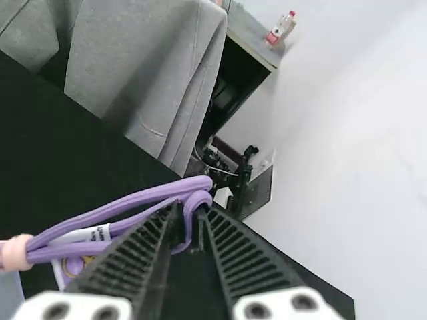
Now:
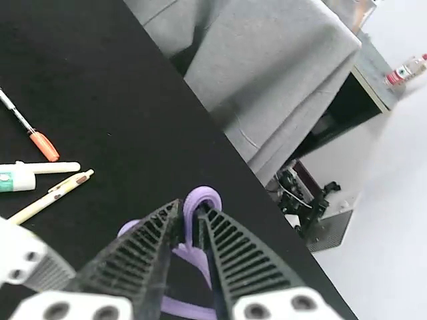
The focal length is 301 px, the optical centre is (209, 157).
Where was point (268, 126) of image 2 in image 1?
[168, 112]
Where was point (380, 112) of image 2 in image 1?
[269, 72]
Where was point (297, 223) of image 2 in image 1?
[229, 194]
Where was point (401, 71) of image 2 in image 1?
[276, 31]
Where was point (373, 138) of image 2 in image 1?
[271, 97]
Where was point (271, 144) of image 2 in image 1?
[176, 129]
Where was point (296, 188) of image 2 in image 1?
[220, 162]
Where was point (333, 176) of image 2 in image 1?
[249, 140]
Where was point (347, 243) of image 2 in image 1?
[274, 196]
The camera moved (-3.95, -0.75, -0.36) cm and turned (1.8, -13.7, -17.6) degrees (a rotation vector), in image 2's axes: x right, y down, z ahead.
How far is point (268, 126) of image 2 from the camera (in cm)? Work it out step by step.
Same point in image 1: (168, 112)
Lens distortion: small
Corrected for the turn = (168, 112) rotated by (-1.8, 13.7, 17.6) degrees = (253, 122)
Disparity in x = 253 - 268 = -15 px
Pixels from centre = 253 - 209 = 44 px
Depth = (focal length * move right - pixels from centre * move ahead) / disparity = (301 * (-3.95) - 44 * (-0.36)) / (-15) = (-1188.95 - (-15.84)) / (-15) = -1173.11 / (-15) = 78.2 cm
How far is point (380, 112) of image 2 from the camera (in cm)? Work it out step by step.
Same point in image 1: (269, 72)
Lens distortion: small
Corrected for the turn = (269, 72) rotated by (-1.8, 13.7, 17.6) degrees = (372, 110)
Disparity in x = 372 - 380 = -8 px, too small to triangulate
Depth by eye ~ 165.1 cm
